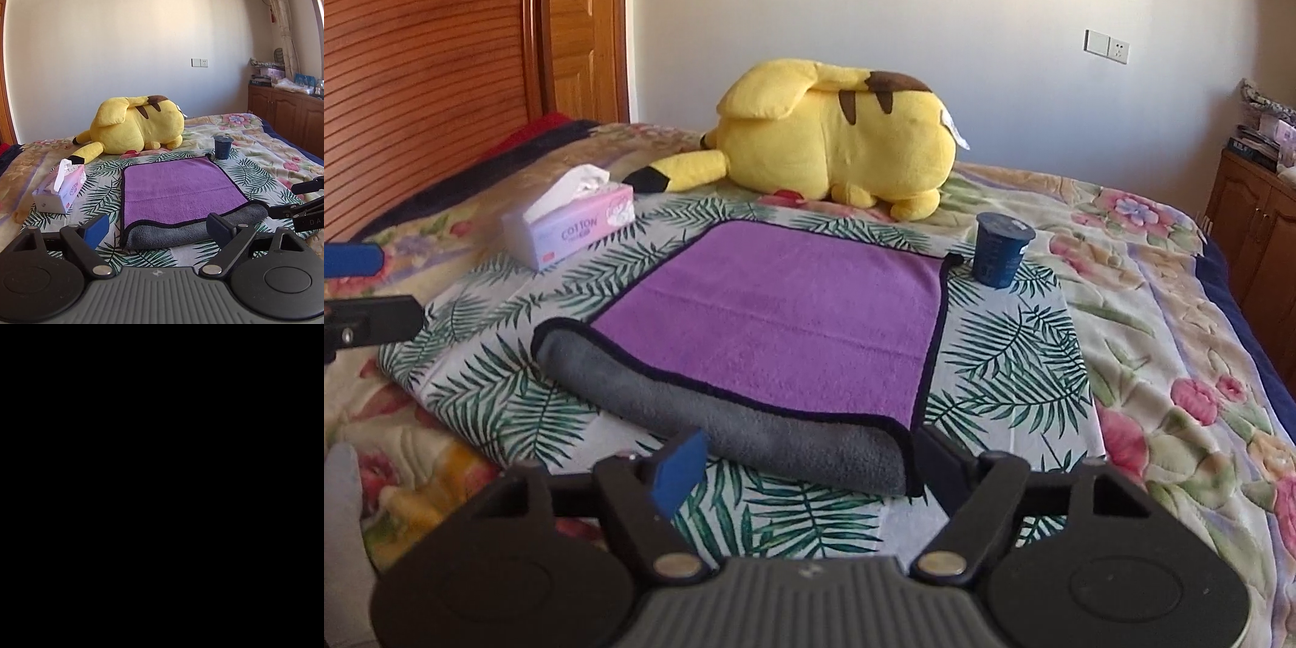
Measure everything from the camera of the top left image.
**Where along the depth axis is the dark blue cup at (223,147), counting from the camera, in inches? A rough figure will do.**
23 inches

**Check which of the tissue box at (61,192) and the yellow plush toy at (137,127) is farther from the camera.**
the yellow plush toy

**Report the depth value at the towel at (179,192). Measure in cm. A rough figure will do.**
44 centimeters

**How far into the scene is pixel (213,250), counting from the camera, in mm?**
278 millimeters

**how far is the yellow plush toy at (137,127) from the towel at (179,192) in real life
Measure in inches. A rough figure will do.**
14 inches

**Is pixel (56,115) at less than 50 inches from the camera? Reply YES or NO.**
NO

